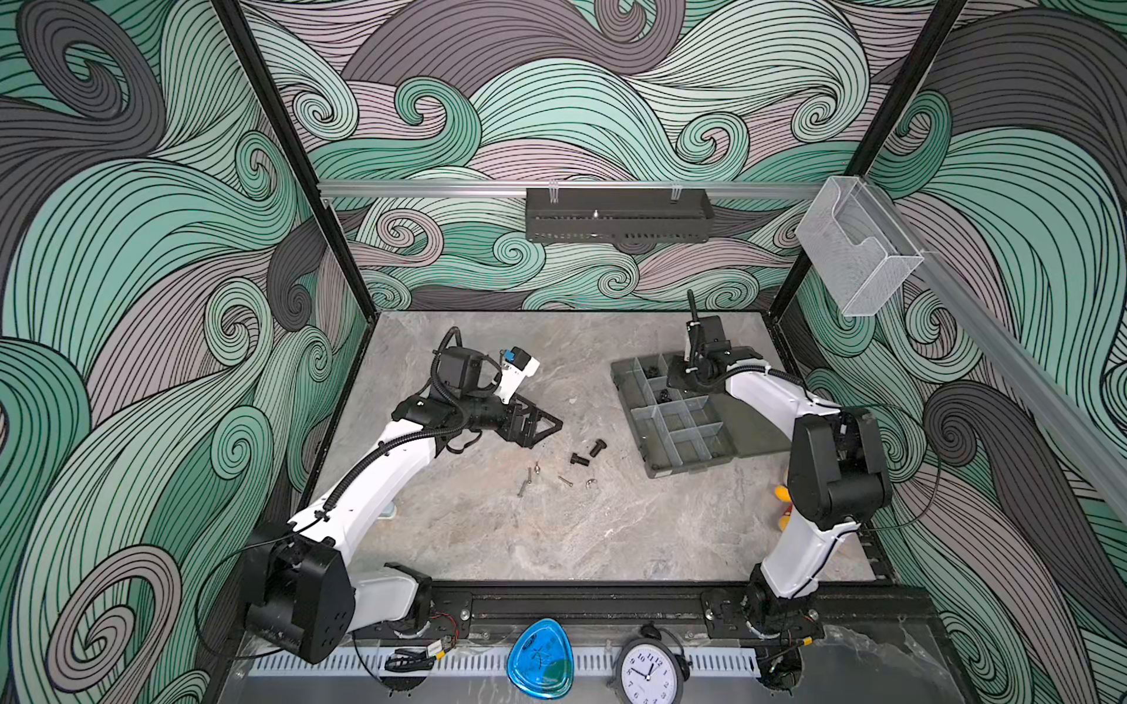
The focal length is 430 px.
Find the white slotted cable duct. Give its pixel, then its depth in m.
(592, 663), 0.711 m
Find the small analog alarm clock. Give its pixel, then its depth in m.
(652, 667), 0.680 m
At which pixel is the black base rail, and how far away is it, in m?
(589, 613), 0.761 m
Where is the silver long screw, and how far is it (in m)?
(530, 470), 0.932 m
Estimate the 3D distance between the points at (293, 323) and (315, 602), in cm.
69.1
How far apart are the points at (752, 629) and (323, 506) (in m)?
0.717
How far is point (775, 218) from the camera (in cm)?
105.0
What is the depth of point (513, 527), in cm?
85.6
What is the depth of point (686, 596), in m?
0.783
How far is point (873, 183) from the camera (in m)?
0.896
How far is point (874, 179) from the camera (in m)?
0.900
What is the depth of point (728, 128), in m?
0.884
